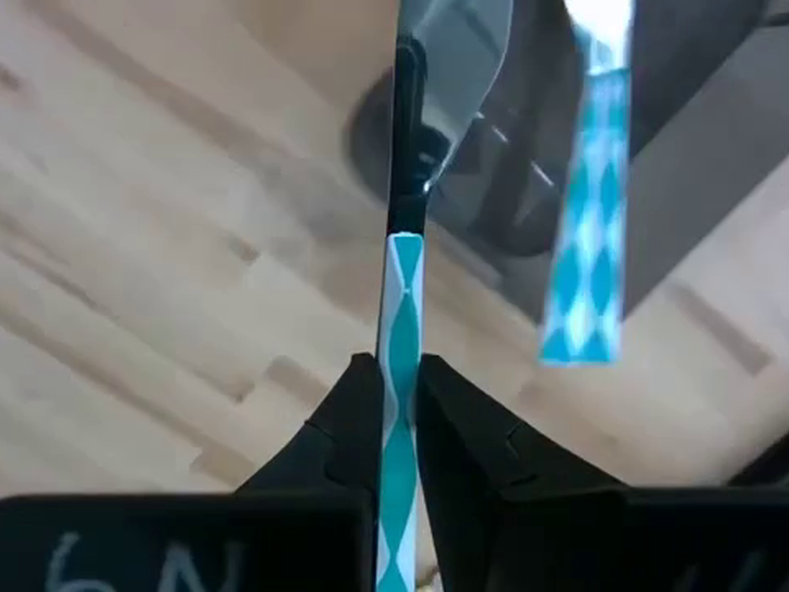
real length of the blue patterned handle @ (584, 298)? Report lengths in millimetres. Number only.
119
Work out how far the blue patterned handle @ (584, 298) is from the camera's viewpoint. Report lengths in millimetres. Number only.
210
